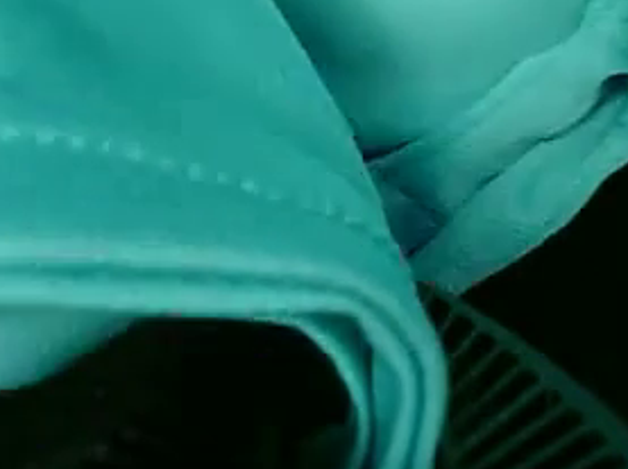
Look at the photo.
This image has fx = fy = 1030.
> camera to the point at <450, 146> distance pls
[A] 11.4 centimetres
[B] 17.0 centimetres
[B] 17.0 centimetres
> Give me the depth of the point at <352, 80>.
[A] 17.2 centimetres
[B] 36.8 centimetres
[A] 17.2 centimetres
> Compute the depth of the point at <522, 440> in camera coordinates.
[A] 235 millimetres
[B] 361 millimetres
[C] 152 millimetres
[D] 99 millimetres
[D] 99 millimetres
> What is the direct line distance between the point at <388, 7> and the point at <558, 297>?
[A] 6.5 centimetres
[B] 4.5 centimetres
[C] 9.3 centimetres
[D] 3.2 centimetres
[A] 6.5 centimetres
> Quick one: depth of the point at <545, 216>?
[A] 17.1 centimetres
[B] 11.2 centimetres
[A] 17.1 centimetres
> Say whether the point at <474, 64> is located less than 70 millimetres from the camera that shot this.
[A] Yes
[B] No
[B] No
